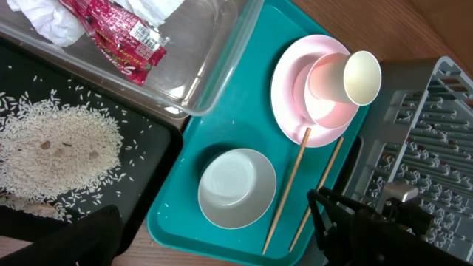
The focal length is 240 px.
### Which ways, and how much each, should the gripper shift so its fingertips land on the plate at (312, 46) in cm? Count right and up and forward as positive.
(12.4, 2.7, 34.7)

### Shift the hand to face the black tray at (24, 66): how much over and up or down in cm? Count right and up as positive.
(-24.0, 2.2)

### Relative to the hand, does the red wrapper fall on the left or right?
left

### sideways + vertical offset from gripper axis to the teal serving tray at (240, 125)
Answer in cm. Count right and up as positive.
(0.5, -8.4)

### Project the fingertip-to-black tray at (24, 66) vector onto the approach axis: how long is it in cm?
20.1

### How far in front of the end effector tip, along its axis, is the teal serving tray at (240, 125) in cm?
27.5

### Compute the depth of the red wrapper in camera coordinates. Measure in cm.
26.1

